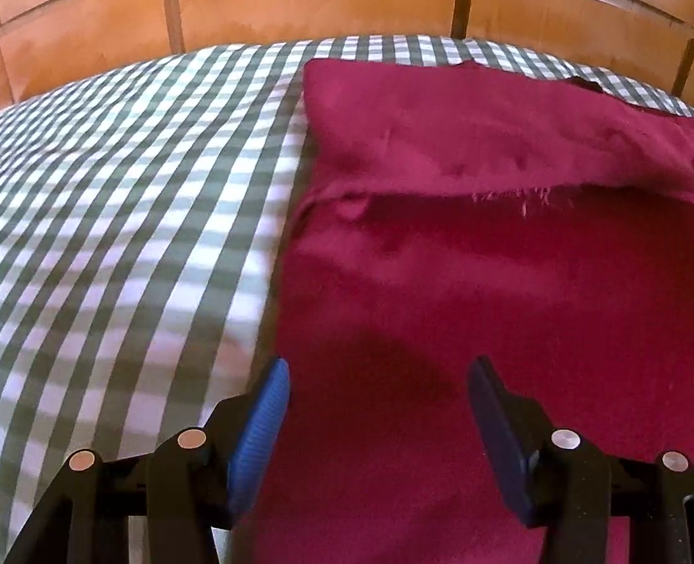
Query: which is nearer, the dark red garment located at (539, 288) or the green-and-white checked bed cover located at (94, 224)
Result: dark red garment
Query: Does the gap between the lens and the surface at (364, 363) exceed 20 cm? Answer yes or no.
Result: No
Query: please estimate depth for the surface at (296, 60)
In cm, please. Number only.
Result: 35.2
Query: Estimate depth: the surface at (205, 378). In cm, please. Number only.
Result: 14.5
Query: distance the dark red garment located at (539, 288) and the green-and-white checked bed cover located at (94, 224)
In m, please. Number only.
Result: 0.253
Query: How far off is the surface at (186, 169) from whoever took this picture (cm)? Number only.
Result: 24.0
